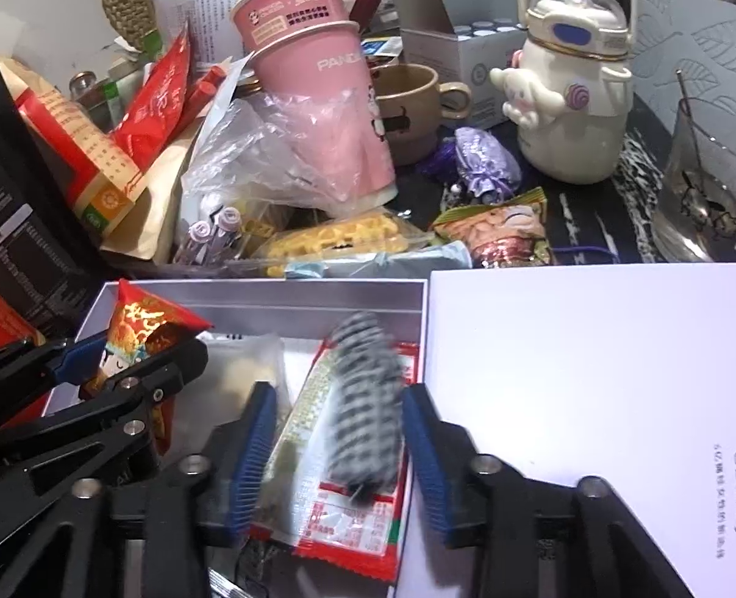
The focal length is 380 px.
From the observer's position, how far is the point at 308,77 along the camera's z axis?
0.20 metres

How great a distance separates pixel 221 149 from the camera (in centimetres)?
16.4

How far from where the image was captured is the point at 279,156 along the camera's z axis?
0.19 meters

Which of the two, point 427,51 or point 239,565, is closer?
point 239,565

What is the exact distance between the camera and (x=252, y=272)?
0.661ft

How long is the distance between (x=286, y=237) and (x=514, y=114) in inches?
7.67

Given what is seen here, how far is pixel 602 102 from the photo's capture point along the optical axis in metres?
0.20

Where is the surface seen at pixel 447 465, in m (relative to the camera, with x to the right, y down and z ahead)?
(0.019, 0.038, 0.079)

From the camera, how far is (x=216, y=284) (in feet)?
0.65

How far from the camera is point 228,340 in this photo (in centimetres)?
21.5

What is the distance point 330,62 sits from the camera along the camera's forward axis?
8.06 inches

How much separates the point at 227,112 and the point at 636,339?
23.7 cm

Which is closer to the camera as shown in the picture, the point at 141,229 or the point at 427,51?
the point at 141,229

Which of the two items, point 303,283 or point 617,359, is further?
point 303,283

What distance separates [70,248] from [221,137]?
0.15 meters

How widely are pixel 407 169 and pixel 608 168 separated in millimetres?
178

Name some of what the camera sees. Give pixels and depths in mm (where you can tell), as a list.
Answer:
- red-edged sachet (348, 517): 109 mm
- black-and-white checked scrunchie (363, 402): 138 mm
- glass (714, 182)
- box stand stacked pink cups (324, 78): 206 mm
- cream kettle-shaped bottle (574, 78): 196 mm

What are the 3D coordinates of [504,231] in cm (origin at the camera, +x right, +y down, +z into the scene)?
(7.8, -3.8, 20.2)
